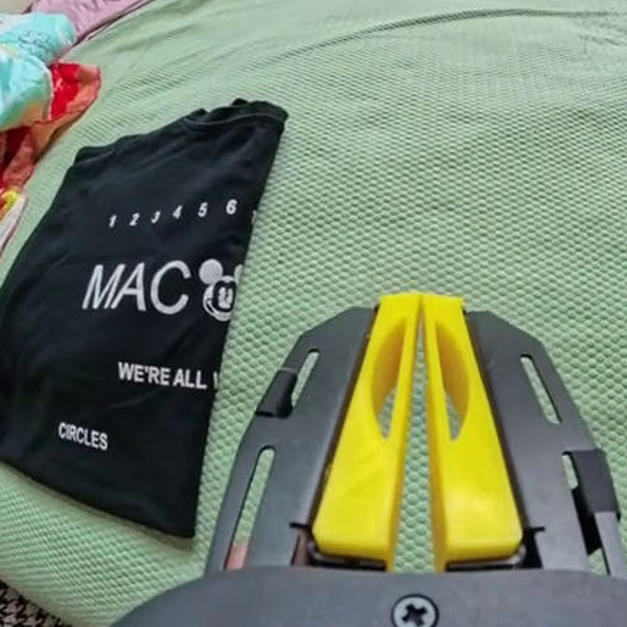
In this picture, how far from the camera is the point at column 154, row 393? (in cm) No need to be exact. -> 32 cm.
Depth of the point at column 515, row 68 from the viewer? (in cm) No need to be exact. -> 37 cm.
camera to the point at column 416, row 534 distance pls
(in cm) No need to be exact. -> 24 cm.
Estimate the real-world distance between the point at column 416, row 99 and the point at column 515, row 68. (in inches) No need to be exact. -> 5 in.
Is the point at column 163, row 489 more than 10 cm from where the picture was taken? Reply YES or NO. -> YES.
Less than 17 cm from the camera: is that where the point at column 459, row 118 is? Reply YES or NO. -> NO.
